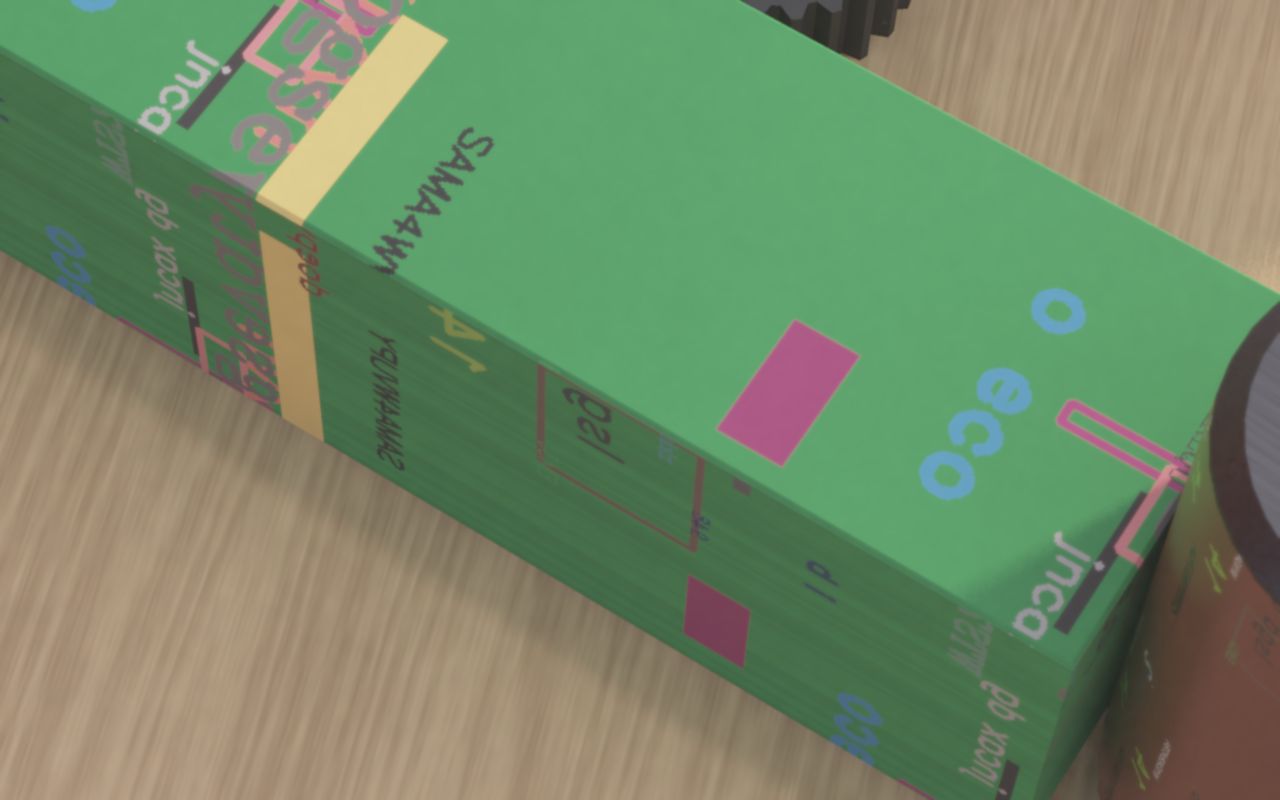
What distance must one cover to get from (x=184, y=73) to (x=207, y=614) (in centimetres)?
9.4

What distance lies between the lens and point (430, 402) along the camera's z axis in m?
0.597

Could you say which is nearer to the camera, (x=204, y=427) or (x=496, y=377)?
(x=496, y=377)

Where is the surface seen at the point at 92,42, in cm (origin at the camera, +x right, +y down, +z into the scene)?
(-8.5, -5.6, 58.6)

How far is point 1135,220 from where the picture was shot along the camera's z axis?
576 millimetres

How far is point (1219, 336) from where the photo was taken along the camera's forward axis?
1.859 feet

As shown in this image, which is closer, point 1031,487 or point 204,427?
point 1031,487

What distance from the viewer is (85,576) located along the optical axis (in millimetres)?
623

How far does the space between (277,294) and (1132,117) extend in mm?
167

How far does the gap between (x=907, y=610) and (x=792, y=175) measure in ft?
0.233

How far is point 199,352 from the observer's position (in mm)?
636

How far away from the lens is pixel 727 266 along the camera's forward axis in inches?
22.45

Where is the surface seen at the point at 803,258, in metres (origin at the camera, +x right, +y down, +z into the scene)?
(0.025, -0.022, 0.571)

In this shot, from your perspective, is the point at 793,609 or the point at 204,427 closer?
the point at 793,609

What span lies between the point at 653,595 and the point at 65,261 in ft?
0.388

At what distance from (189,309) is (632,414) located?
0.100 m

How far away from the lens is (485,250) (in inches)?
22.46

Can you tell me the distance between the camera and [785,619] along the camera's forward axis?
1.916ft

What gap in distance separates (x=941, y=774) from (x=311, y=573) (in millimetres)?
111

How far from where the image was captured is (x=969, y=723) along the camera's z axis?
57.5cm

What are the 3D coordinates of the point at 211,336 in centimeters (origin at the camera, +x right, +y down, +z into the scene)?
(-7.2, -1.1, 62.7)
